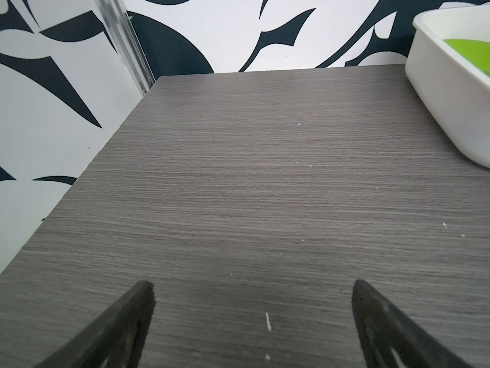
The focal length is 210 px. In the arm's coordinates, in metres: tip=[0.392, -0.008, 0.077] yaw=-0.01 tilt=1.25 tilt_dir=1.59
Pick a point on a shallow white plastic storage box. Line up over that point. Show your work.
Shallow white plastic storage box: pixel (485, 116)
Spot straight below the gripper: (256, 325)
Gap right in the image ≈ 0.200 m
Gap up in the image ≈ 0.121 m
Image right, in the arm's axes = (cos(yaw), sin(yaw)) = (cos(-0.01), sin(-0.01)) = (1.000, -0.010)
Image up, in the arm's axes = (-sin(yaw), cos(yaw)) = (0.010, 1.000)
Move = gap right × image right + gap up × image up = 0.200 × (1.000, -0.010) + 0.121 × (0.010, 1.000) = (0.201, 0.119) m
New position = tip + move = (0.392, -0.008) + (0.201, 0.119) = (0.593, 0.111) m
Distance to move = √(0.201² + 0.119²) = 0.234 m
Lined up to begin with (within 0.02 m)? 0.234 ≥ 0.02, so no
